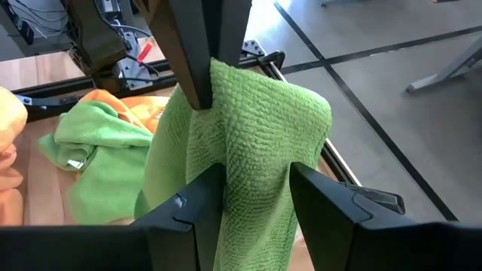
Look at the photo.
Hand cam up/down from the tool axis for the green towel at column 261, row 130: up
the green towel at column 261, row 130 distance to camera: 9.5 cm
